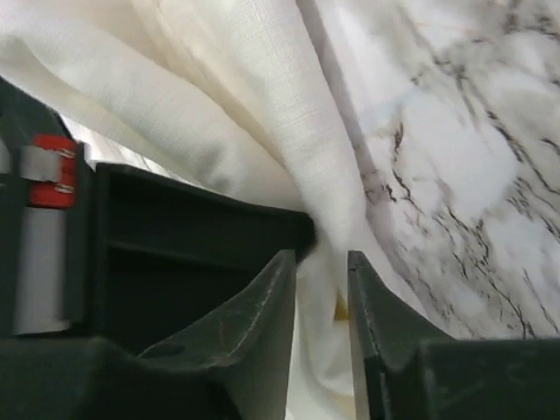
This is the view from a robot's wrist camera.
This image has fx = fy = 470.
Lining my fingers up with the cloth near (x=188, y=62) takes a sideways move of 5.6 centimetres to the left.
Measured along the approach axis, the fingertips are short of the cloth near (x=188, y=62) by 8.7 centimetres.
